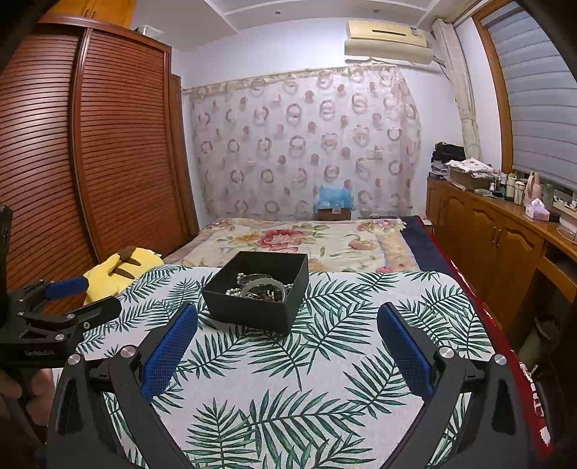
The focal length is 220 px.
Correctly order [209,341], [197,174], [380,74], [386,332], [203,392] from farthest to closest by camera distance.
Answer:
[197,174]
[380,74]
[209,341]
[203,392]
[386,332]

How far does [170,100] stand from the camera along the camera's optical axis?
1079 millimetres

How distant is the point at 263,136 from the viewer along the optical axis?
6.484 ft

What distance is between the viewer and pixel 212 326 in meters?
0.30

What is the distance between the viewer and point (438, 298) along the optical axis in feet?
0.95

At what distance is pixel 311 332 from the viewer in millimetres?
280

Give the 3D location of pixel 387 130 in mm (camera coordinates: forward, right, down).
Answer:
(1737, 932, -1055)

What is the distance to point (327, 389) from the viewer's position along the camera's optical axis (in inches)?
7.78

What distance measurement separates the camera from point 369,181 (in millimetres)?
1975

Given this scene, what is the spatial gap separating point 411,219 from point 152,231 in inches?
64.06

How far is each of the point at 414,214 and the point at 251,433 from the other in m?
2.33

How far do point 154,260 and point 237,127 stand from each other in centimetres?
173.5

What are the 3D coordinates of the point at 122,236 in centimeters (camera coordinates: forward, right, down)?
(86.2, -80.4, -3.3)

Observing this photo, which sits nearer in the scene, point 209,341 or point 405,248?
point 209,341

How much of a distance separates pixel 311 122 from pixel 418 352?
215.9cm

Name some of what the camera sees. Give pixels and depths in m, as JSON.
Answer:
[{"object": "jewelry", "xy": [259, 287], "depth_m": 0.341}]

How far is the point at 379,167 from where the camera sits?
190.0cm

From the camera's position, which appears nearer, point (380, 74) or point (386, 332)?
point (386, 332)
